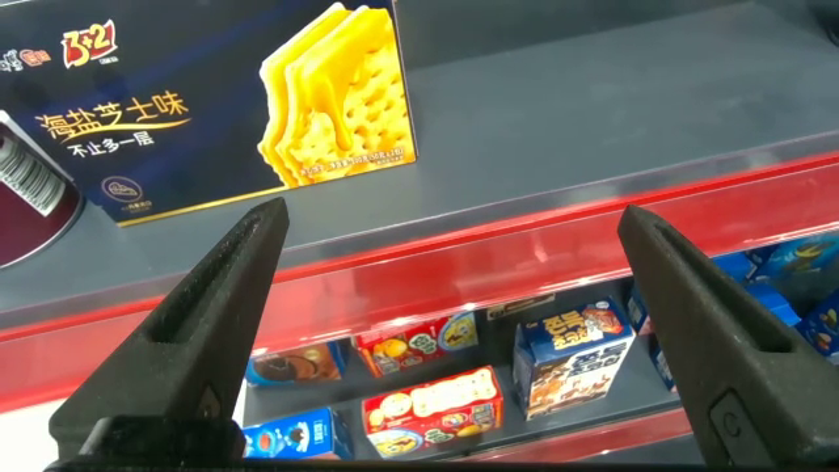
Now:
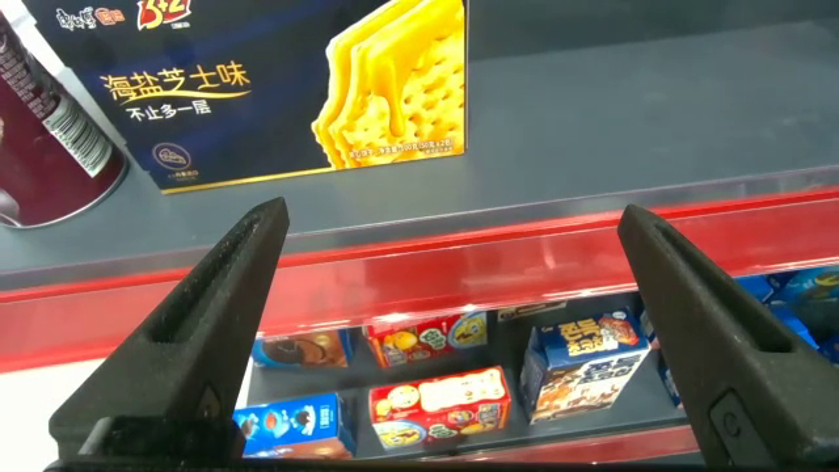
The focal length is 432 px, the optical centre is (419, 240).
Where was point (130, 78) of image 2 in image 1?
[66, 115]
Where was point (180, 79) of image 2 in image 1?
[117, 113]
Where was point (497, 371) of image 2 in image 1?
[488, 371]
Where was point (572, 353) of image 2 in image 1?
[557, 347]
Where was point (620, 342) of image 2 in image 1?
[605, 332]
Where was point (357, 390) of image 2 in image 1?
[349, 402]
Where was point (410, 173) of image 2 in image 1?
[367, 184]
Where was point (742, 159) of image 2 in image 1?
[691, 143]
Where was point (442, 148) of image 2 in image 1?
[393, 158]
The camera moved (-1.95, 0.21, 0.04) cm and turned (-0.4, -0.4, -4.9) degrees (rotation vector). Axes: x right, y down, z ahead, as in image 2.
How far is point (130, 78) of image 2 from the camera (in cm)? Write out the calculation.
In image 1: (66, 115)
Lens distortion: small
Without the rotation = (66, 115) rotated by (0.4, 0.4, 4.9) degrees = (82, 83)
Shift in x = 82 - 130 = -48 px
Pixels from centre = 82 - 419 = -337 px
Depth = (focal length × move right - pixels from centre × move ahead) / shift = (432 × (-1.95) - (-337) × 0.04) / (-48) = (-842.4 - (-13.48)) / (-48) = -828.92 / (-48) = 17.3 cm
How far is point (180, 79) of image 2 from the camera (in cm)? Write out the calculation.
In image 1: (117, 113)
Lens distortion: small
Without the rotation = (117, 113) rotated by (0.4, 0.4, 4.9) degrees = (133, 85)
Shift in x = 133 - 180 = -47 px
Pixels from centre = 133 - 419 = -286 px
Depth = (focal length × move right - pixels from centre × move ahead) / shift = (432 × (-1.95) - (-286) × 0.04) / (-47) = (-842.4 - (-11.44)) / (-47) = -830.96 / (-47) = 17.7 cm
